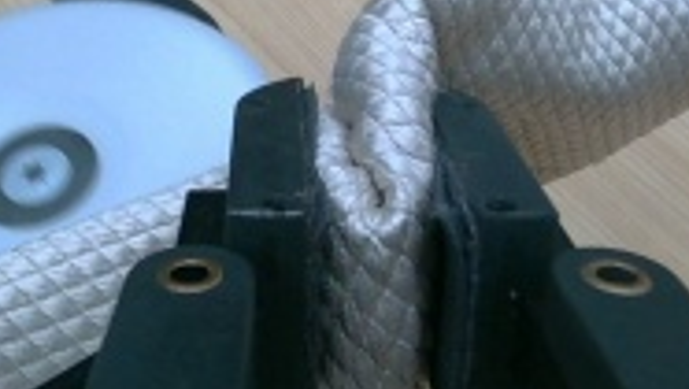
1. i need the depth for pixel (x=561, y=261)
About 7.3 cm.
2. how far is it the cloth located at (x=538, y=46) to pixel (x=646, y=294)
About 4.5 cm.
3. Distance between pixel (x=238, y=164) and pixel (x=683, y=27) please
About 6.3 cm.
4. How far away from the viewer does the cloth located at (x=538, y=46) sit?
About 10.5 cm.
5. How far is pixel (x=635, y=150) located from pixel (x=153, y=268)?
About 22.8 cm.
